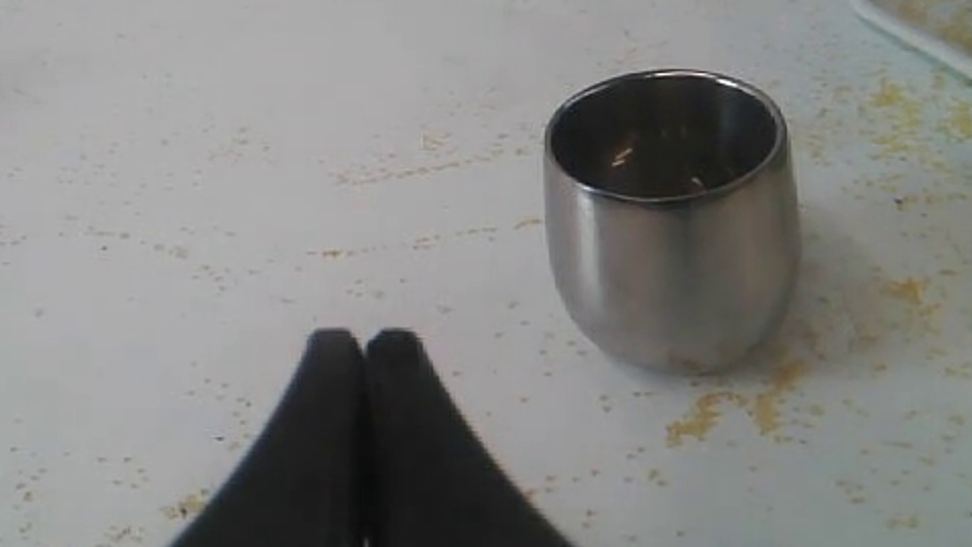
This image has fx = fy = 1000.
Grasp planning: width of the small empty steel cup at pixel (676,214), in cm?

7 cm.

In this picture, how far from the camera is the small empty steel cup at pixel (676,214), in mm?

272 mm.

